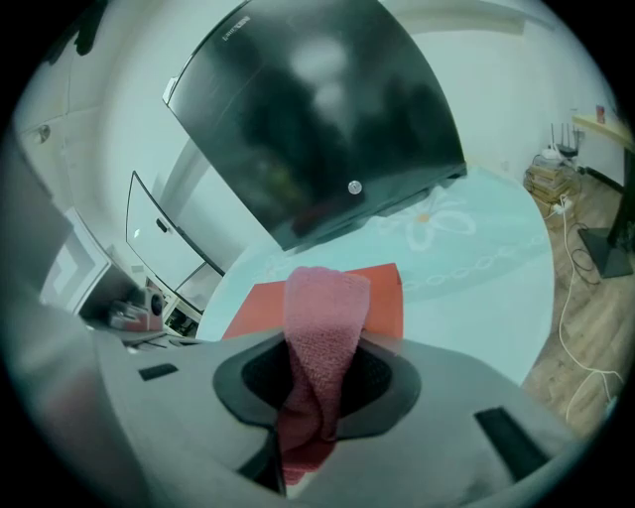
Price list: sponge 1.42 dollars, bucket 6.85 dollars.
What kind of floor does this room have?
Wood-look flooring
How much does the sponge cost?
1.42 dollars
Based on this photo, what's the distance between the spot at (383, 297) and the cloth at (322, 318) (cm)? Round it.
7 centimeters
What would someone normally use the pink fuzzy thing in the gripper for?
It looks like a small towel, which is normally used for wiping or drying things.
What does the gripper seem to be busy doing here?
Holding or moving a pink cloth
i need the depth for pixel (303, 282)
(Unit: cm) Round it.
8 centimeters
